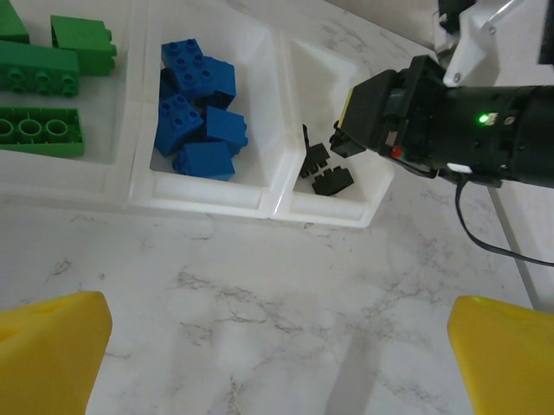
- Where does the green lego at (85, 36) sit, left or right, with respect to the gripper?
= left
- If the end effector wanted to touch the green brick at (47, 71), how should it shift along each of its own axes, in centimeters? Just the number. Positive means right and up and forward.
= (-17.4, +3.7, +19.4)
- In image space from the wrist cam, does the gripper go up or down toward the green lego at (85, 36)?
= up
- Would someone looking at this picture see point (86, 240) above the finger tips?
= yes
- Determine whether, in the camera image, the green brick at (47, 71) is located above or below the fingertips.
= above
